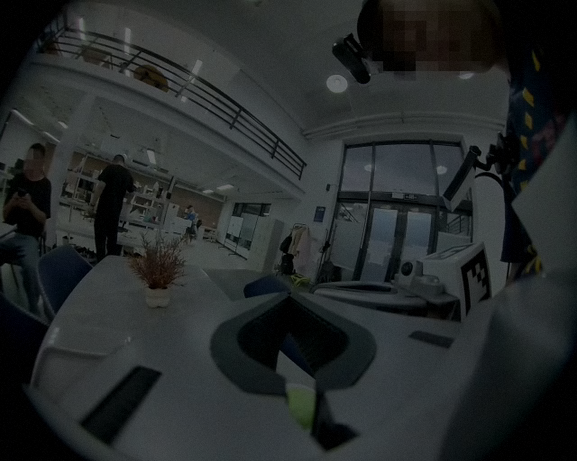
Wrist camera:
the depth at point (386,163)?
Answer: about 3.05 metres
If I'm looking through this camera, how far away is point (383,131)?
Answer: about 2.81 metres
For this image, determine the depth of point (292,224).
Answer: about 4.27 metres
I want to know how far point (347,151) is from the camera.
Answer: about 3.83 metres
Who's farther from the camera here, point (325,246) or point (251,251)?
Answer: point (251,251)
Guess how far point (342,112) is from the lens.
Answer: about 3.41 metres
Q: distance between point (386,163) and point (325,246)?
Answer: about 2.87 metres
